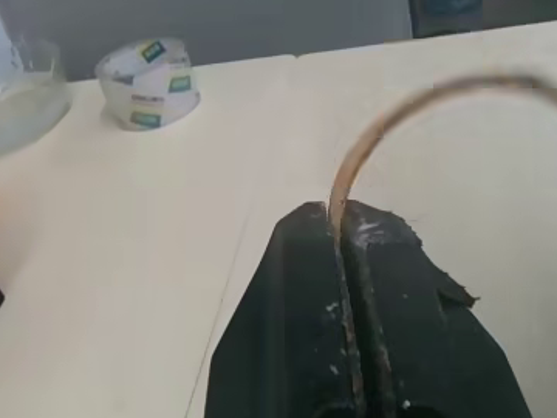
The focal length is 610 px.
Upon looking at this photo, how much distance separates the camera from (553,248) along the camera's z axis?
1.161 ft

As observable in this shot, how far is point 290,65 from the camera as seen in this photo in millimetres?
626

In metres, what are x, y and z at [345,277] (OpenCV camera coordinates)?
(0.008, 0.008, 0.074)

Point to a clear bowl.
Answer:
[6,92]

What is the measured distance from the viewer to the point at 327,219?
83 millimetres

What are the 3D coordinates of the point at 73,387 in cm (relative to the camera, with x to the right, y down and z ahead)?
(-11.8, 10.3, 35.8)

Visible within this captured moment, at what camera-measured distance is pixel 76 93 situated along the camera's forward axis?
69.0cm

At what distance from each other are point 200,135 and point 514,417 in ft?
1.672

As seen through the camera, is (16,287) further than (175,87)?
No

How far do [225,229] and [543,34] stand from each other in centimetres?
36.5

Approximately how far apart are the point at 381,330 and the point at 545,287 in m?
0.306

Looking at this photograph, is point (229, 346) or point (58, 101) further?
point (58, 101)

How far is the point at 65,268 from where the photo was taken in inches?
17.56

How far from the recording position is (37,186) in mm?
544

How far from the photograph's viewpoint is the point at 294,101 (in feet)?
1.850

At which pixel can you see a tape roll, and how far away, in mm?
(149, 82), 556 mm

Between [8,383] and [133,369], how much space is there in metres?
0.080

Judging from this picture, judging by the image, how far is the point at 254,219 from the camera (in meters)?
0.443

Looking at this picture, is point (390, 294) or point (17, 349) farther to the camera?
point (17, 349)
